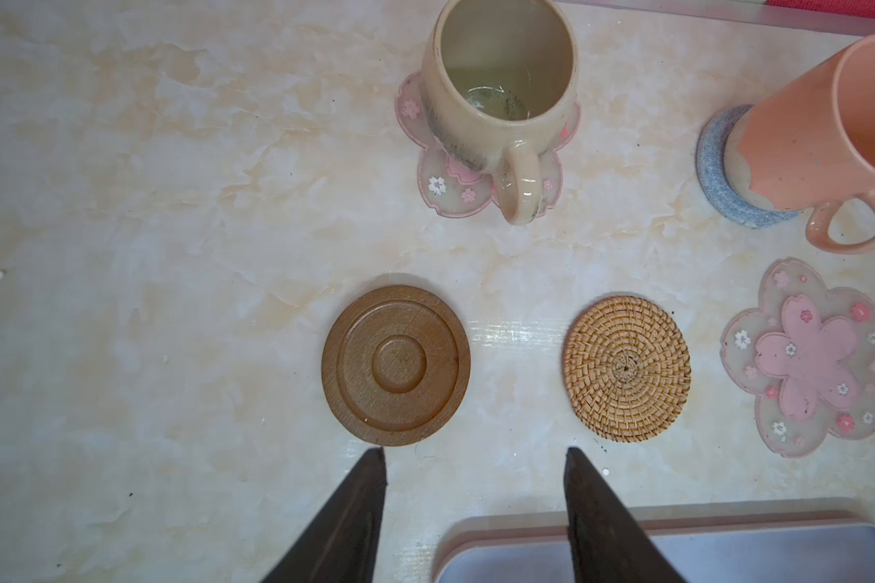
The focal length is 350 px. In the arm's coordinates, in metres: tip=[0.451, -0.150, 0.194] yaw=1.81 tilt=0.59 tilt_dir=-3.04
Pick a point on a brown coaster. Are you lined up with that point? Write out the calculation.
Brown coaster: pixel (396, 356)
Spot straight below the gripper: (450, 364)
Offset right in the image ≈ -0.041 m
Offset up in the image ≈ 0.006 m
Image right, in the arm's axes = (cos(yaw), sin(yaw)) = (cos(1.81), sin(1.81)) = (-0.237, 0.972)
Image up, in the arm's axes = (-sin(yaw), cos(yaw)) = (-0.972, -0.237)
Move = offset right × image right + offset up × image up = -0.041 × (-0.237, 0.972) + 0.006 × (-0.972, -0.237) = (0.004, -0.041) m
Goal = tip + move = (0.451, -0.150) + (0.004, -0.041) = (0.455, -0.191) m
Distance to move = √(0.004² + (-0.041)²) = 0.041 m
Lined up (within 0.02 m)? 0.041 ≥ 0.02, so no
